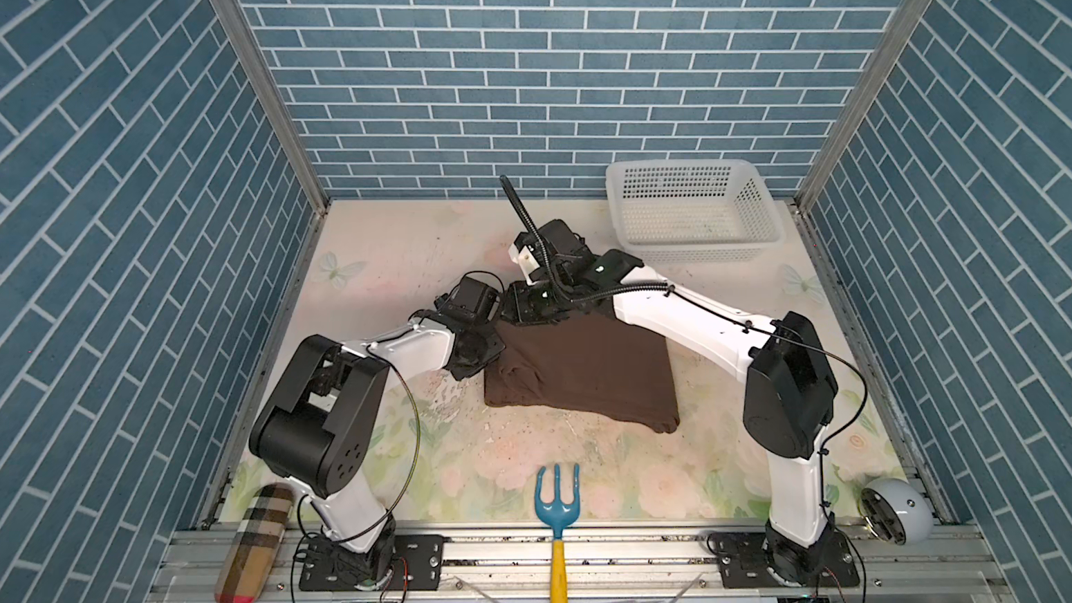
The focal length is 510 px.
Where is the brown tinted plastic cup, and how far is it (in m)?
(253, 550), 0.734 m
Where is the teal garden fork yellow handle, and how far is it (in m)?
(558, 514), 0.798 m
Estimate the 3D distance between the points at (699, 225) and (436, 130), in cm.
63.8
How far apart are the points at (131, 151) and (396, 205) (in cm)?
56.4
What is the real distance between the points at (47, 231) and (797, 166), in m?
1.33
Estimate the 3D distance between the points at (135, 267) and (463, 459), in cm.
55.9
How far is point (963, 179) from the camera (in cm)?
80.9
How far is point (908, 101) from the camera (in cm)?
93.6
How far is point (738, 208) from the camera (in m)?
1.19
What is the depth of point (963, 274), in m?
0.80
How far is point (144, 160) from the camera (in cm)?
71.8
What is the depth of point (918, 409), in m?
0.91
